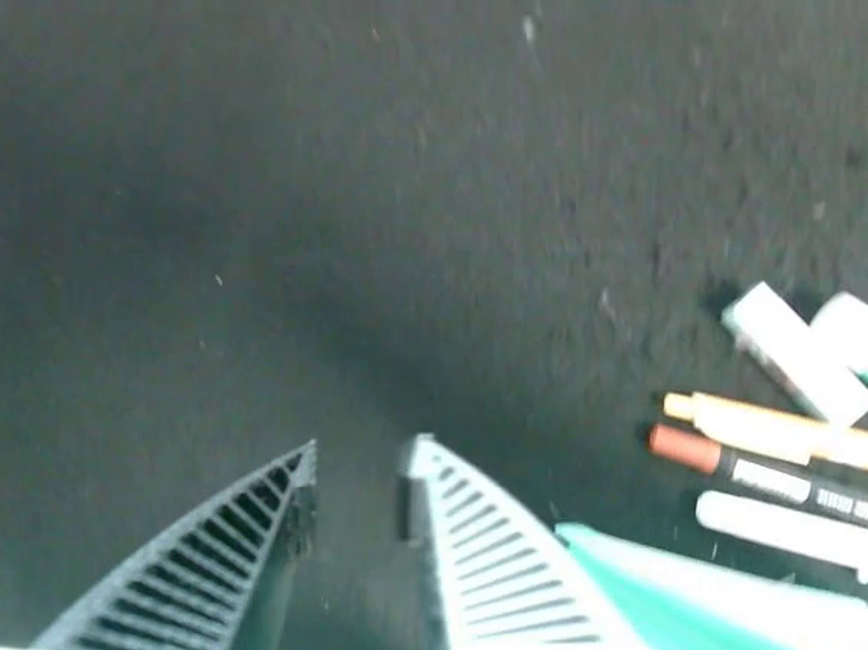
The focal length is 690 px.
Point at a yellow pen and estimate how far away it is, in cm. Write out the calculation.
Pixel: (754, 428)
Endpoints: (760, 453), (771, 409)
Size in the image = √((771 - 760)² + (453 - 409)²) = 45 px
True size ≈ 1.8 cm
Depth = focal length · true size / size in the image = 690 · 1.8 / 45 = 27.6 cm
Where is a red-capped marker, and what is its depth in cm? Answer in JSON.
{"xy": [686, 445], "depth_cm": 27.6}
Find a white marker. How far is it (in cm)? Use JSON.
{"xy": [785, 525], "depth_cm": 27.0}
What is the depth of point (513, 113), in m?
0.292
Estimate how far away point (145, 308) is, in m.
0.300
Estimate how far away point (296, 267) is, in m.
0.295
